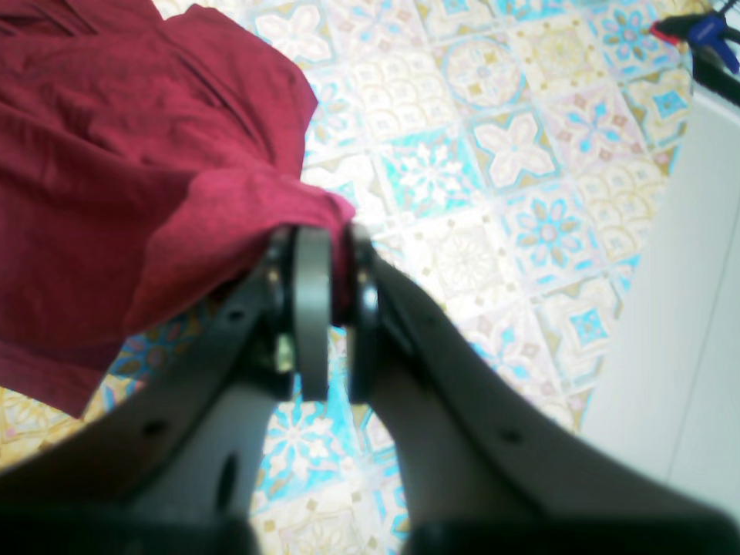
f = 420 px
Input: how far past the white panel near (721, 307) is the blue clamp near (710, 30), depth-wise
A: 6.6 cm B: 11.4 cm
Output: A
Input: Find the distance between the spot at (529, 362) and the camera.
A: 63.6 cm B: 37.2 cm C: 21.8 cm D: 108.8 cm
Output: B
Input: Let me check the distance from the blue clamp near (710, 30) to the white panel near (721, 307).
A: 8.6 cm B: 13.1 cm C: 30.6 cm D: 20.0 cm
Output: C
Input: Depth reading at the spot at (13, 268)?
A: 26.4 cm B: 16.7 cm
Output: A
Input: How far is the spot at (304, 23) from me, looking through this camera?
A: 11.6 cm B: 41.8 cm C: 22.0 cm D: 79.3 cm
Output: B
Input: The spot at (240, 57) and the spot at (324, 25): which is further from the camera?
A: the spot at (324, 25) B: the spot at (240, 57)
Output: A
